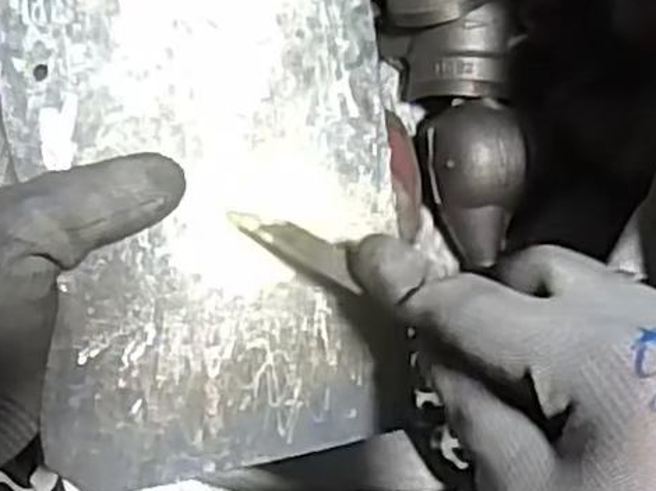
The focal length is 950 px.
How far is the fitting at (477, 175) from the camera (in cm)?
67.3
